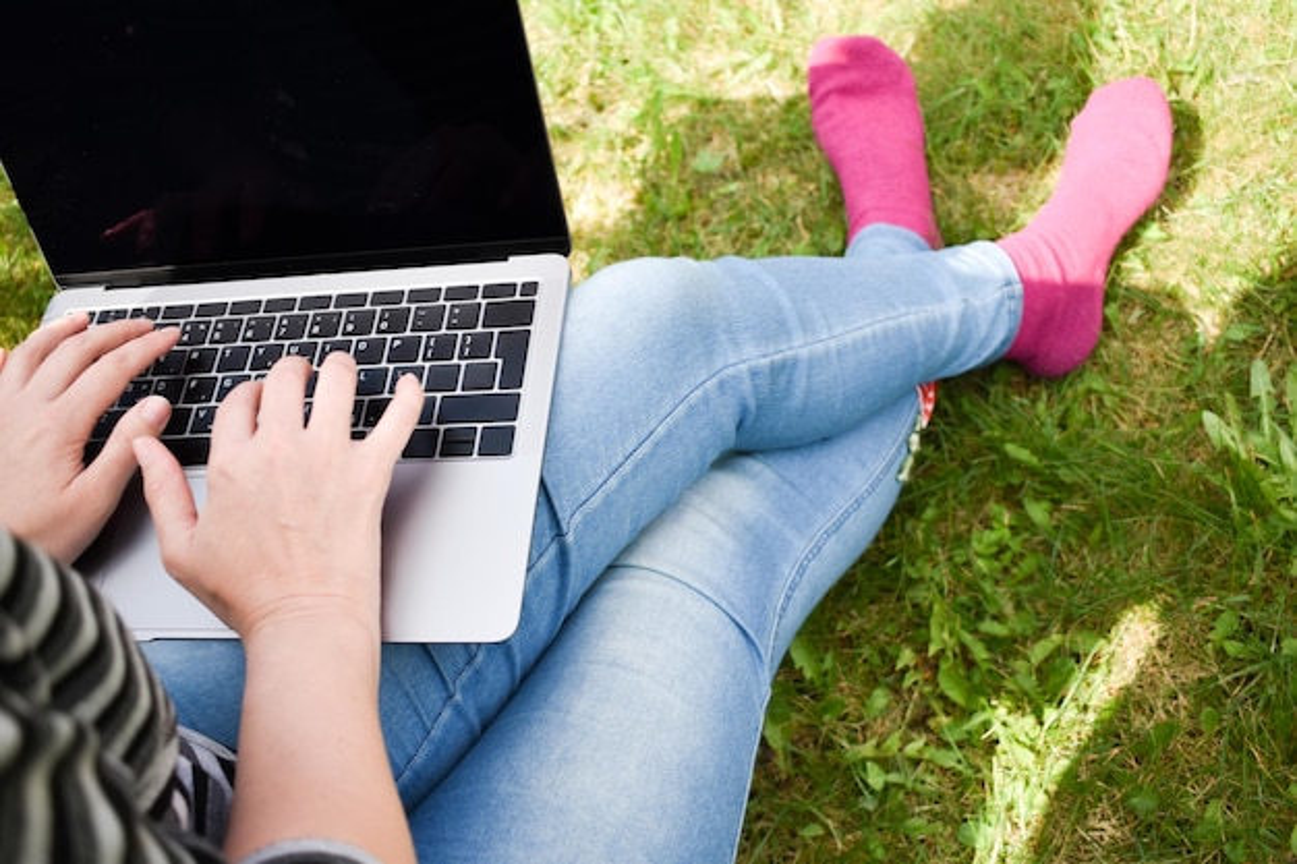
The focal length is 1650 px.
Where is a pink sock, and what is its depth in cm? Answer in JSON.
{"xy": [1088, 222], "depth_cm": 124.5}
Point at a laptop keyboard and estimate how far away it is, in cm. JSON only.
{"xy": [382, 349], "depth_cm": 95.7}
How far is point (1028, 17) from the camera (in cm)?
139.4
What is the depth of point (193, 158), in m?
0.978
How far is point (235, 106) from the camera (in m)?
0.960
